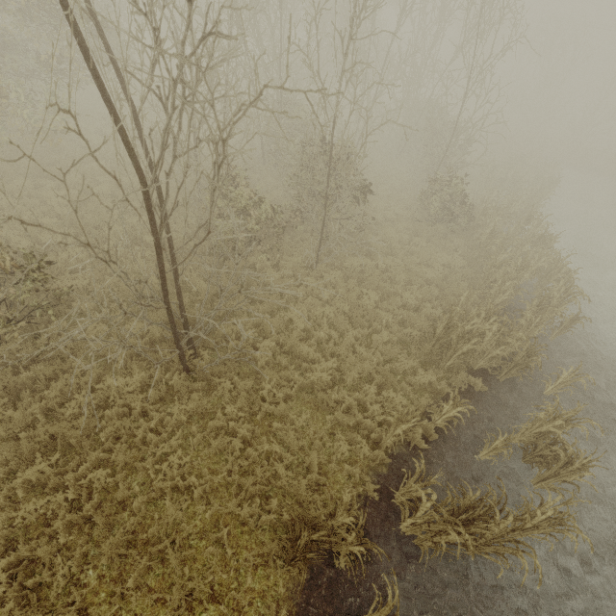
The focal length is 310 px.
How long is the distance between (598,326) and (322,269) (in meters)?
11.1

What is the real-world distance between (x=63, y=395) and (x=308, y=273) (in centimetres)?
756

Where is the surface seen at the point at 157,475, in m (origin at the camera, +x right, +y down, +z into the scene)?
(-2.84, 3.17, 5.82)

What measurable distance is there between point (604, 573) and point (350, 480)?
5.29 meters

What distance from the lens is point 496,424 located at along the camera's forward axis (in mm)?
8000

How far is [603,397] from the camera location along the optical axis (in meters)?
9.39

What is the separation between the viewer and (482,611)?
532 centimetres

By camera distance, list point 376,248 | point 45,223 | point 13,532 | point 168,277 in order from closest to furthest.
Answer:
1. point 13,532
2. point 168,277
3. point 45,223
4. point 376,248

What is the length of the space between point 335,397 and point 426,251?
28.1 feet

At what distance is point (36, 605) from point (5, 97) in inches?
586

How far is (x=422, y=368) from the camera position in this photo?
8.52m

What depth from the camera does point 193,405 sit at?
6.61 m

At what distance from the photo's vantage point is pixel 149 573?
16.0ft

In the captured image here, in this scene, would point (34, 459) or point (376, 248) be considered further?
point (376, 248)

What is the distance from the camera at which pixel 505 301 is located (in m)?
10.3

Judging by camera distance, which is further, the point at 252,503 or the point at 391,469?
the point at 391,469

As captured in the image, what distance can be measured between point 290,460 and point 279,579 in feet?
5.89

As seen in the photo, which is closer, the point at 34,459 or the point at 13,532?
the point at 13,532

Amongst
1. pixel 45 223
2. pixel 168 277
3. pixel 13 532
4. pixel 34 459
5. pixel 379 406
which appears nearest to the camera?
pixel 13 532

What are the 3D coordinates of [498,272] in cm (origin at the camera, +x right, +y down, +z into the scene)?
(670, -124, 1086)

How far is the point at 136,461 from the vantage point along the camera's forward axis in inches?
235

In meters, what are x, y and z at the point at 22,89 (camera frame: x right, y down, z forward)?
(-9.82, -7.50, 10.59)

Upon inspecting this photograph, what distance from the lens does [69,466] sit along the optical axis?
559 centimetres
